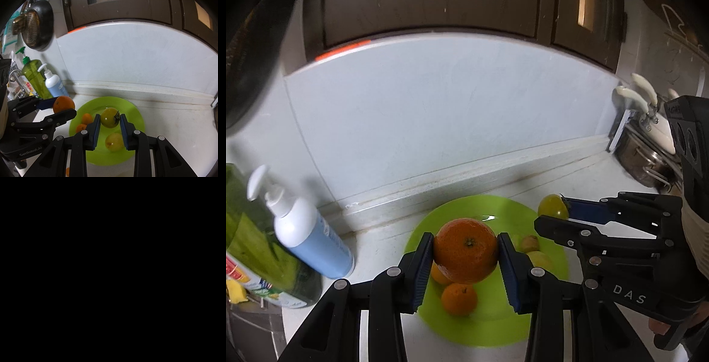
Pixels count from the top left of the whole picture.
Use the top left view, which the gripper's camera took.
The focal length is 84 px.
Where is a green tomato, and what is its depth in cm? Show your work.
Position in the image: (110, 119)
Edges: (100, 118), (120, 118)
Apparent size = 120 - 100 = 20 px
Physical size ~ 2.6 cm
Depth = focal length * physical size / apparent size = 84 * 2.6 / 20 = 10.9 cm
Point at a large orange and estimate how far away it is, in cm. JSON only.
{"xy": [63, 104], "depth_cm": 11.9}
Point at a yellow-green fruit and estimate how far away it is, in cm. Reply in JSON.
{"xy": [114, 142], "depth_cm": 15.8}
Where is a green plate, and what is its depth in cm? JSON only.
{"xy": [130, 107], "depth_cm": 25.4}
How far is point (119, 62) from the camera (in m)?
0.22
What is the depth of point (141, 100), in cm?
28.9
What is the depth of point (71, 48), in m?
0.22
